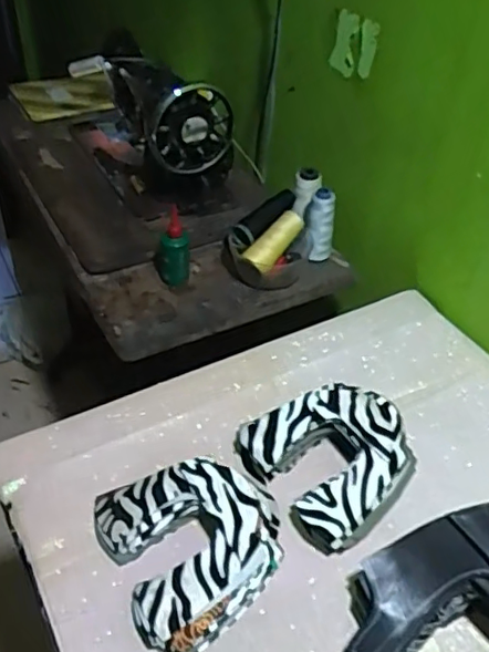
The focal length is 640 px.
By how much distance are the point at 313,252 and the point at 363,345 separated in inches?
8.12

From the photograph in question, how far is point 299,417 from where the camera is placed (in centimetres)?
69.5

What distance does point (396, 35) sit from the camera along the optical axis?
87.2 cm

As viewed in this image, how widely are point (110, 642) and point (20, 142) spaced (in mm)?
950

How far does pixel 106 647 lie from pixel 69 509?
143 millimetres

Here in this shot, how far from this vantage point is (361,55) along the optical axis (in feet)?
2.851

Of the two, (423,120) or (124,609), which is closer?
(124,609)

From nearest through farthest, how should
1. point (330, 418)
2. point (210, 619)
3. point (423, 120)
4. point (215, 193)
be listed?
point (210, 619) → point (330, 418) → point (423, 120) → point (215, 193)

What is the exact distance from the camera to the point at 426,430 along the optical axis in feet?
2.478

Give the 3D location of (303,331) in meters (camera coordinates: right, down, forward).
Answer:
(0.079, 0.007, 0.858)

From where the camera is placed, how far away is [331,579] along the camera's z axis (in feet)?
2.033

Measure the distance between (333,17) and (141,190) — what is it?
1.328 feet

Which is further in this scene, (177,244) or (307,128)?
(307,128)

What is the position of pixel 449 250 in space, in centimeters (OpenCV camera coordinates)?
(26.6, -9.8, 83.7)

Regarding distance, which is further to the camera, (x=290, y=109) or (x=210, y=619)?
(x=290, y=109)

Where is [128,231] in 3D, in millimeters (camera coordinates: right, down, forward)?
(-188, -153, 1028)

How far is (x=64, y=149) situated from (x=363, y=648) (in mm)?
958

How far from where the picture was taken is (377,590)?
0.563m

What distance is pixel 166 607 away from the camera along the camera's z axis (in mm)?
557

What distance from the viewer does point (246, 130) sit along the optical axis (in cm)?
118.5

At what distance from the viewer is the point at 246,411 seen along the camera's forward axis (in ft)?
2.485

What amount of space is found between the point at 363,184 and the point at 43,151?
1.919ft

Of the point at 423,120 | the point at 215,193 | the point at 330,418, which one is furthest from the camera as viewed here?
the point at 215,193
